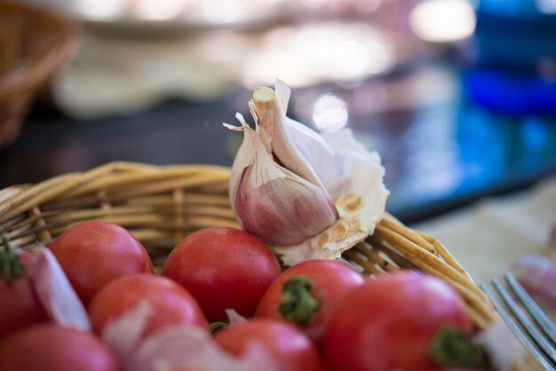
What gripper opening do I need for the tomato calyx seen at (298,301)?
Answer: about 16 mm
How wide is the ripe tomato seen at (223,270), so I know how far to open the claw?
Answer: about 41 mm
